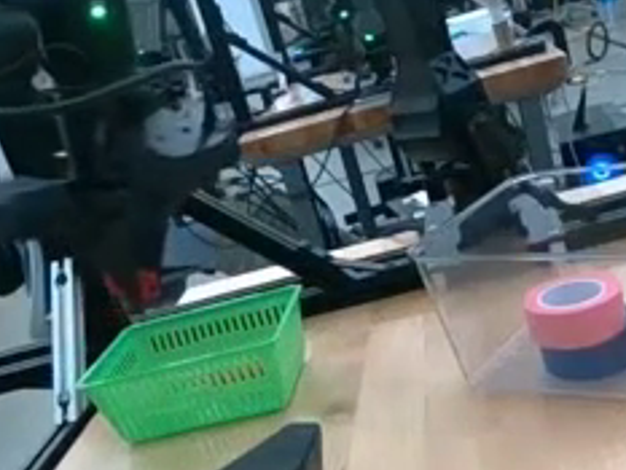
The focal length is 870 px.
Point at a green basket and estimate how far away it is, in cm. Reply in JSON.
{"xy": [200, 369], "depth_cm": 59.7}
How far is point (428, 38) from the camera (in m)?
0.692
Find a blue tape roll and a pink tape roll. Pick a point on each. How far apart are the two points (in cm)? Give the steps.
Blue tape roll: pixel (600, 361), depth ~ 49.6 cm
Pink tape roll: pixel (576, 304), depth ~ 47.8 cm
Offset in the image plane ~ 3.6 cm
Depth offset = 49.6 - 47.8 = 1.8 cm
Total distance = sqrt(offset in the image plane**2 + depth offset**2) = sqrt(3.6**2 + 1.8**2) = 4.0 cm
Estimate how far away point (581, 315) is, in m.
0.478
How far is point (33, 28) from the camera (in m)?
0.508
